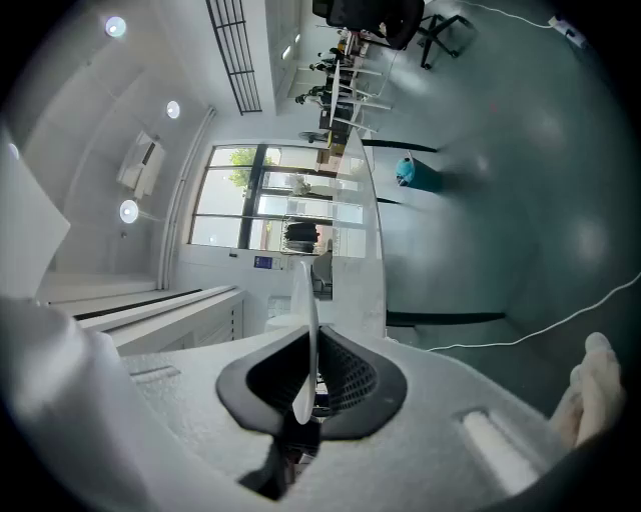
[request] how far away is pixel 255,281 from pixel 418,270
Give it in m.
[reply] 3.639
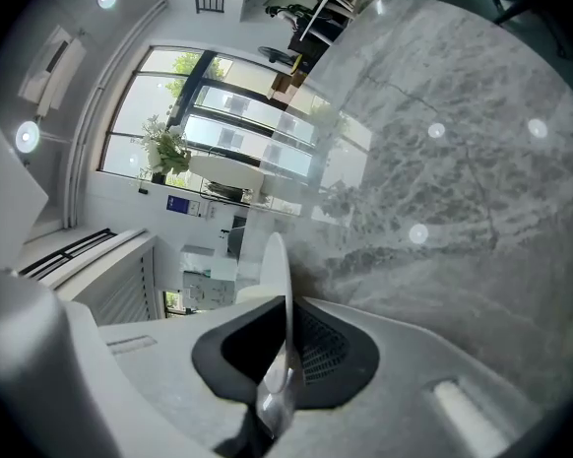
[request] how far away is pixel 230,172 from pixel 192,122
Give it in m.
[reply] 3.693
